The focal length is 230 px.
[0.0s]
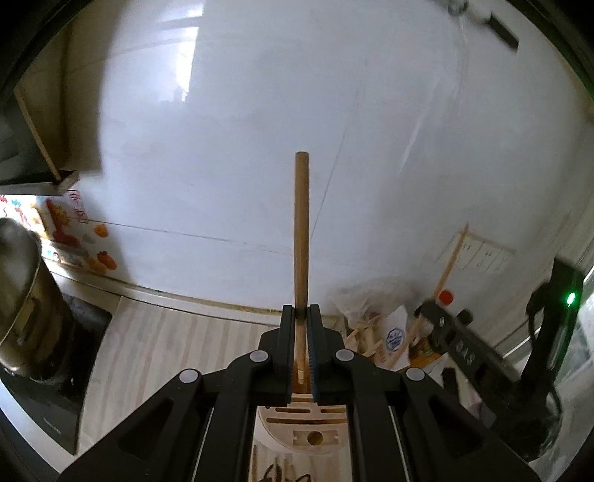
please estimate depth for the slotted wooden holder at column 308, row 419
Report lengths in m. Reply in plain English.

Looks like 0.213 m.

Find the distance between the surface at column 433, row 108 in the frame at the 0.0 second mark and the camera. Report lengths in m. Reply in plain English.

It's 0.202 m away.

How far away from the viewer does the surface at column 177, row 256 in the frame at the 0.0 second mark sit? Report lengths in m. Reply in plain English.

0.370 m or so.

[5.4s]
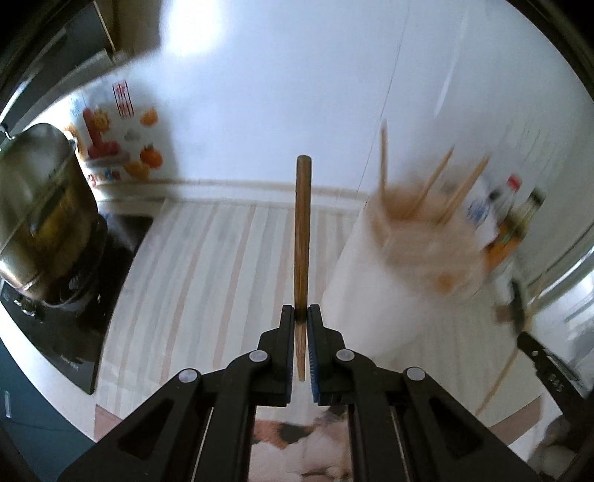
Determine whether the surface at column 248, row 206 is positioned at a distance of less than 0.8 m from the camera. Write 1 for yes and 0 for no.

1

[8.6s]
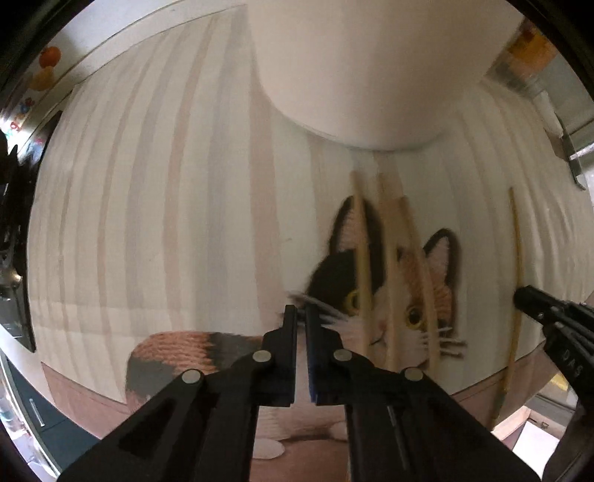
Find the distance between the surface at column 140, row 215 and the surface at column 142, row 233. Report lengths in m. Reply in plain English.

I'd say 0.014 m.

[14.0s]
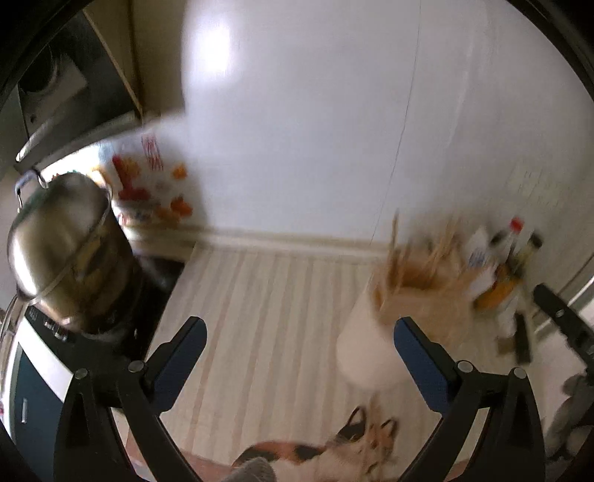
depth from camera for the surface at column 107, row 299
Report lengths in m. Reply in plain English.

Depth: 0.298 m.

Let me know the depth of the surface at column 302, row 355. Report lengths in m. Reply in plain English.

Roughly 0.374 m from the viewpoint.

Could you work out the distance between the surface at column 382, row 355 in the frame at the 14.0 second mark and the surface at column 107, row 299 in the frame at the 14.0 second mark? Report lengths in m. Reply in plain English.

0.454 m or so.

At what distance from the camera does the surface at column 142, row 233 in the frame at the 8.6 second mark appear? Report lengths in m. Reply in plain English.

Close to 0.136 m.

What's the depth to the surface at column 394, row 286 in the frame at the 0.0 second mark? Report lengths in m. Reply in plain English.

Around 0.433 m.

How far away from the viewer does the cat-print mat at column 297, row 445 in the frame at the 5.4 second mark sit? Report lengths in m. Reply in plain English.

About 0.226 m from the camera.

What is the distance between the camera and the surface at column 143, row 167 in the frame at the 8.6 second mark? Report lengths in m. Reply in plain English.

Depth: 0.143 m.

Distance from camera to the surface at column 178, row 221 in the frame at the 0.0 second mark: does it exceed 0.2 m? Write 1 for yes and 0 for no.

1

